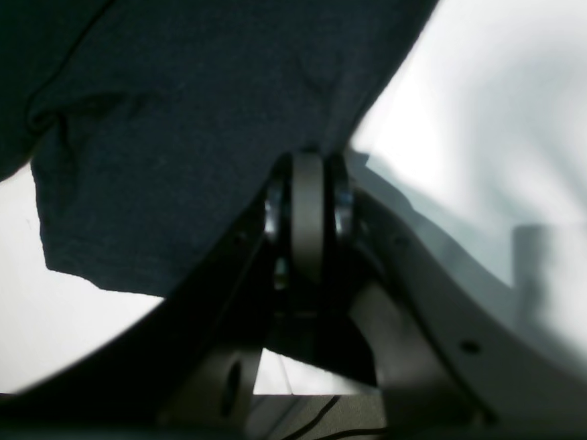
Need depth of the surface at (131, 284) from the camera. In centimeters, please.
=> 16.9
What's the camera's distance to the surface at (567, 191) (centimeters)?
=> 8.7
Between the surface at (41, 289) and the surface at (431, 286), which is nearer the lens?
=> surface at (431, 286)
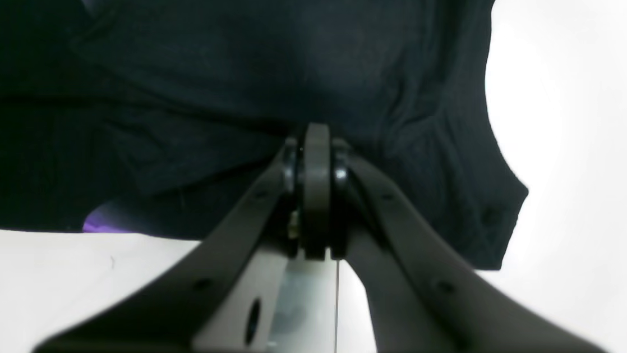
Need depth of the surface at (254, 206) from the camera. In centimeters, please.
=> 8.4
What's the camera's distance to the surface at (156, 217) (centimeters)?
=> 19.3
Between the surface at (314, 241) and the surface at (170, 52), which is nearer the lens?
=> surface at (314, 241)
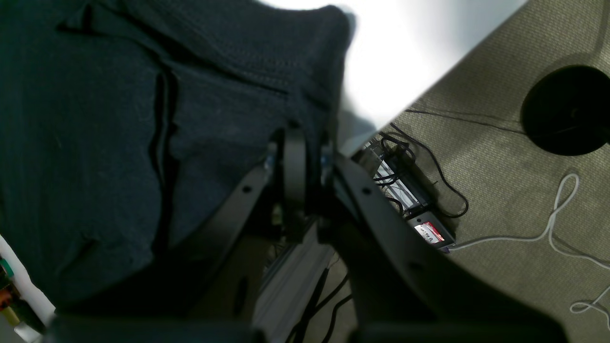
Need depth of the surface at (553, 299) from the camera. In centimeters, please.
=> 79.6
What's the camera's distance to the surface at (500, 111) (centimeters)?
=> 67.2
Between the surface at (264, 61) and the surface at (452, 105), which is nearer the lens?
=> surface at (264, 61)
